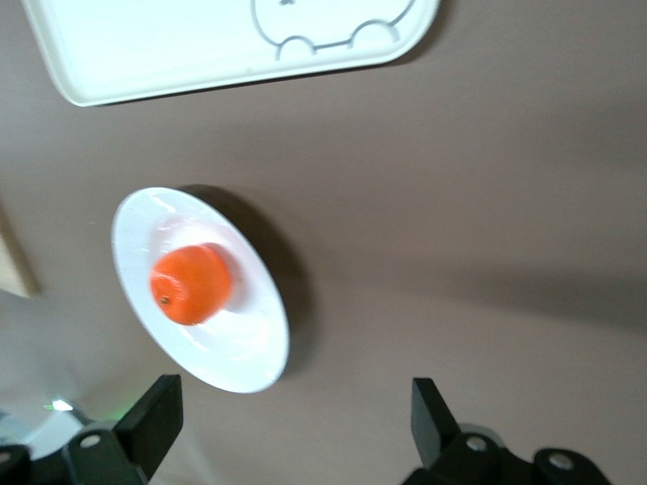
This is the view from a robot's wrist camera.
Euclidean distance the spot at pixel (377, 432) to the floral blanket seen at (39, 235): not in frame
proximity winner the spot at pixel (235, 101) vs the spot at pixel (91, 135): the spot at pixel (235, 101)
pixel of the plate: (238, 349)
depth to the spot at pixel (172, 26): 30 cm
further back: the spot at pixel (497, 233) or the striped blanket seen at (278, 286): not in the image
